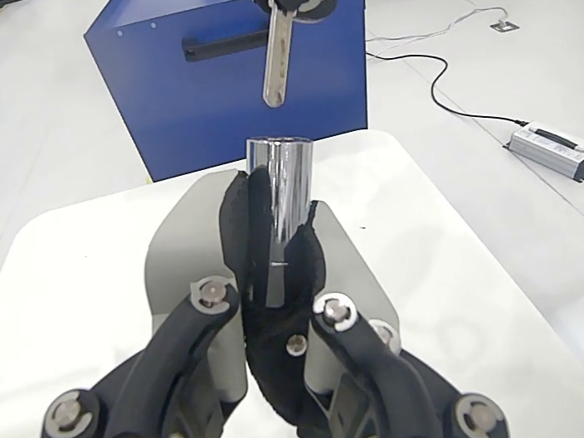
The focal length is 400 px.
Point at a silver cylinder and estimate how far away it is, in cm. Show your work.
Pixel: (279, 162)
Endpoints: (279, 138), (279, 306)
Size in the image = 306 − 138 = 168 px
True size ≈ 4.8 cm
Depth = focal length × true size ÷ size in the image = 400 × 4.8 ÷ 168 = 11.4 cm
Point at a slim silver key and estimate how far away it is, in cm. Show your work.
Pixel: (275, 76)
Endpoints: (273, 107), (282, 10)
Size in the image = √((282 − 273)² + (107 − 10)²) = 97 px
True size ≈ 2.7 cm
Depth = focal length × true size ÷ size in the image = 400 × 2.7 ÷ 97 = 11.1 cm
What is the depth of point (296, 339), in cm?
10.9
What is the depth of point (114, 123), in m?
2.17
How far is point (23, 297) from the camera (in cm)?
49.6
